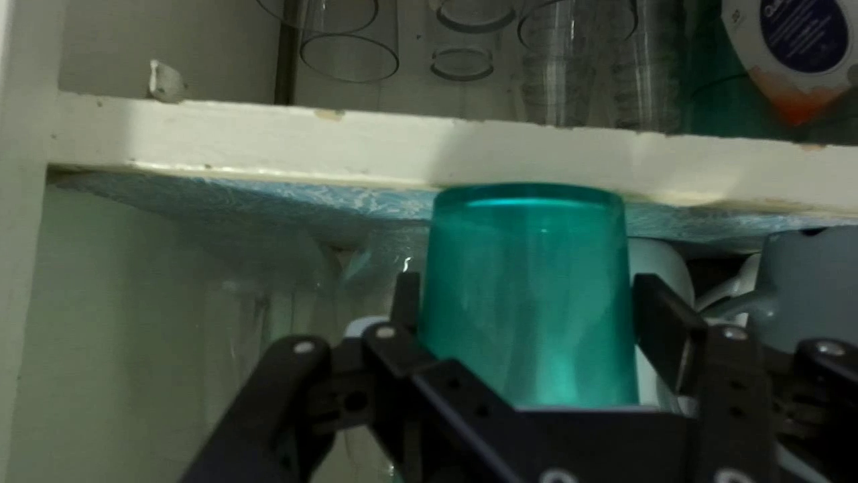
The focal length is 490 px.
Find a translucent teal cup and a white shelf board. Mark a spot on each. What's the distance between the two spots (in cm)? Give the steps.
Translucent teal cup: pixel (525, 307), depth ≈ 14.1 cm
White shelf board: pixel (302, 145), depth ≈ 15.1 cm
Gap across the image ≈ 8.2 cm
Depth gap = 15.1 − 14.1 = 1.0 cm
Total distance = √(gap across the image² + depth gap²) = √(8.2² + 1.0²) = 8.3 cm
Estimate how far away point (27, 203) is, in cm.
13.8
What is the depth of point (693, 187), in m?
0.160
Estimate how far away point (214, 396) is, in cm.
22.9
